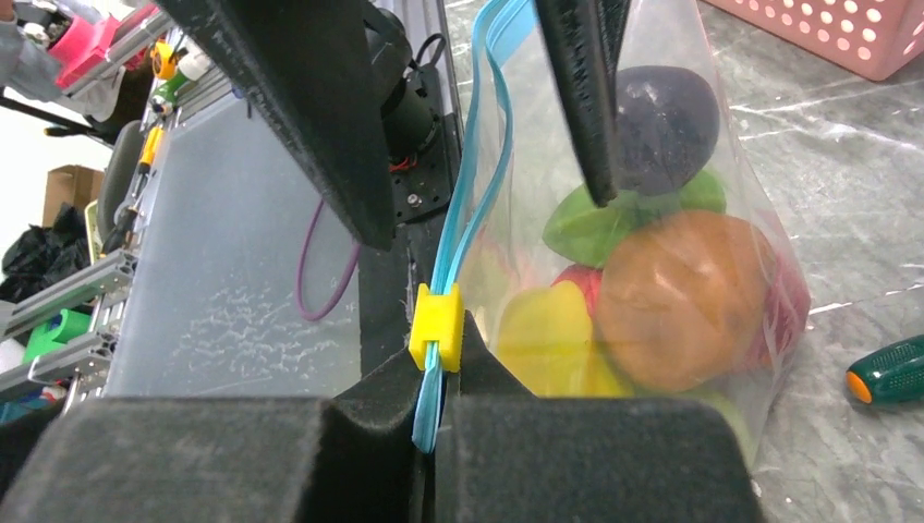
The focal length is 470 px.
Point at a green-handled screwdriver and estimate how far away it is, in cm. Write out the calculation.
Location: (887, 375)
Endpoints: (885, 347), (885, 403)
Apparent size = 403 - 347 = 56 px
Actual size ≈ 2.8 cm
Distance from the camera = focal length × actual size / apparent size = 470 × 2.8 / 56 = 23.5 cm
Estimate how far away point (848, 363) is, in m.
0.257
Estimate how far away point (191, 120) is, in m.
0.771
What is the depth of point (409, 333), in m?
0.392
